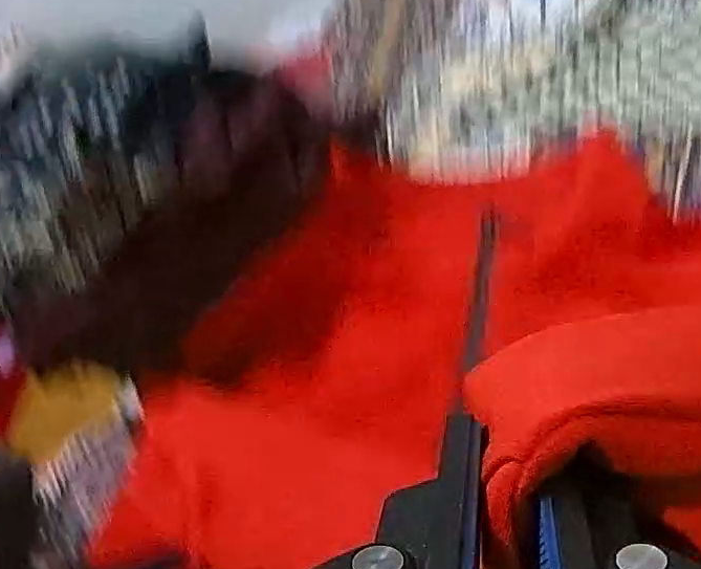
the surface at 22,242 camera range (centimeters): 39
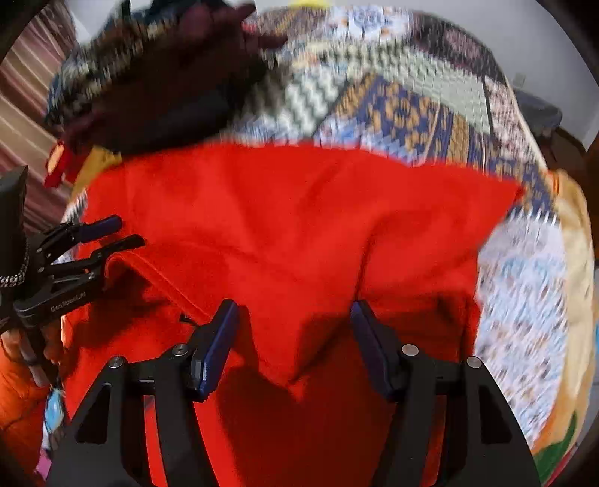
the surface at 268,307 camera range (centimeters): 13
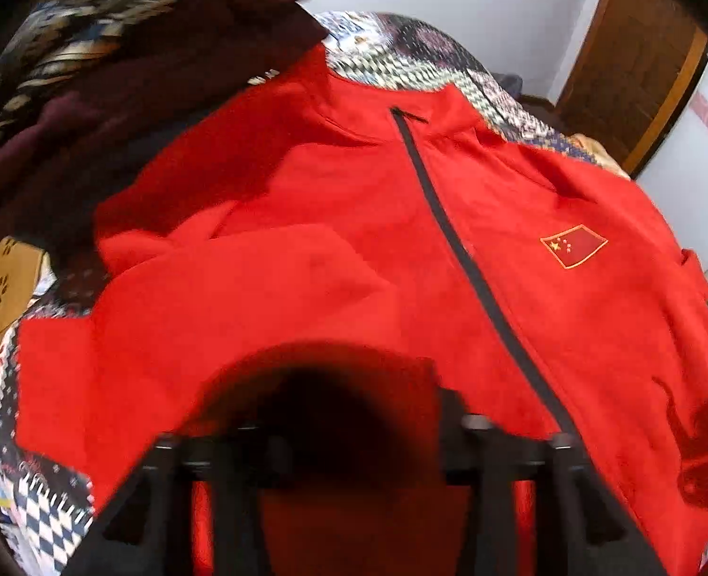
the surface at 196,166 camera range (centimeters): 16
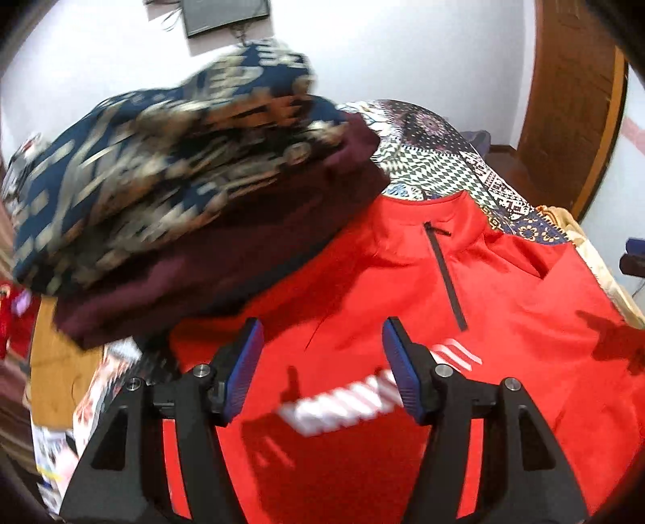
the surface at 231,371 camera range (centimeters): 7
